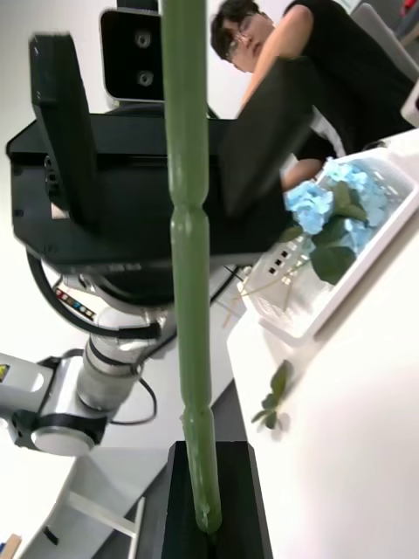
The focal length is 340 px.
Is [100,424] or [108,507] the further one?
[108,507]

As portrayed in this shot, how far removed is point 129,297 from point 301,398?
1.511 feet

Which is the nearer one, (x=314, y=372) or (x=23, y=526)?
(x=314, y=372)

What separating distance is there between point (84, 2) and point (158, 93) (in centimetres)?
260.1

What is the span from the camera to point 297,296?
789mm

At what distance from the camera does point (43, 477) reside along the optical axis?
2.61 m

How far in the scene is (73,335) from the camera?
2570 mm

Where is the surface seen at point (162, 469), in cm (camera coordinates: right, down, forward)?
(-35.8, 159.4, 287.7)

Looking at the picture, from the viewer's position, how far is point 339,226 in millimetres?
675

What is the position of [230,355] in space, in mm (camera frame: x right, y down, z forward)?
(73, 210, 973)

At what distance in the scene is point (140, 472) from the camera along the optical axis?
2.88 metres

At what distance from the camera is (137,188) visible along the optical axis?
145 millimetres

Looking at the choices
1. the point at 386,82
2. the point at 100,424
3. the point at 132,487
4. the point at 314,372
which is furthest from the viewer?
the point at 132,487

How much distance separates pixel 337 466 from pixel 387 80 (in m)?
1.21

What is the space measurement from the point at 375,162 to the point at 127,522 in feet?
10.13

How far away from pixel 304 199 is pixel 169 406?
2.37 meters

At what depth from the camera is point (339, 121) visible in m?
1.19

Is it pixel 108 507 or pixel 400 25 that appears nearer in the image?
pixel 400 25

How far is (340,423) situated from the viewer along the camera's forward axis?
1.514ft

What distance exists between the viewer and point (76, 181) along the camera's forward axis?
12.2cm

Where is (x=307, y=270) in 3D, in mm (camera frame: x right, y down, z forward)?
(244, -25, 817)

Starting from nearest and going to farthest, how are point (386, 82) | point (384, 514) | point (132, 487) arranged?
point (384, 514)
point (386, 82)
point (132, 487)

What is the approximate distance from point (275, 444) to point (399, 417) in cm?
22.8
